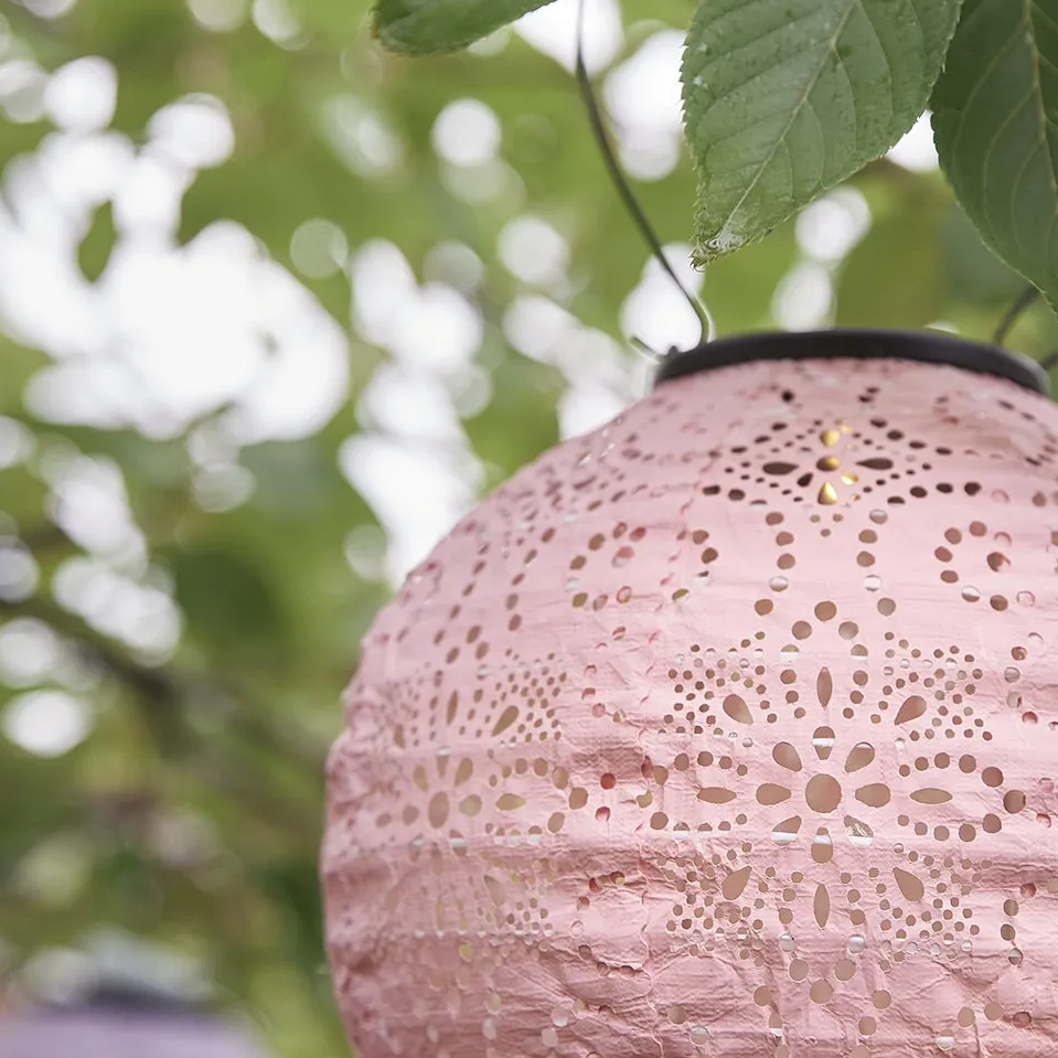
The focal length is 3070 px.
(1) Please estimate the real-world length of the lantern top cap seen at (854,350), taking its longest visible dimension. Measure in cm.
Solution: 9.5cm
(2) How much distance lies between the lantern top cap seen at (854,350) and the hanging solar lantern seen at (845,863), point to point? Measure in cm.
Solution: 16.0cm
(3) camera to the lantern top cap seen at (854,350) distance pls
Measure in cm.
Solution: 75.7cm
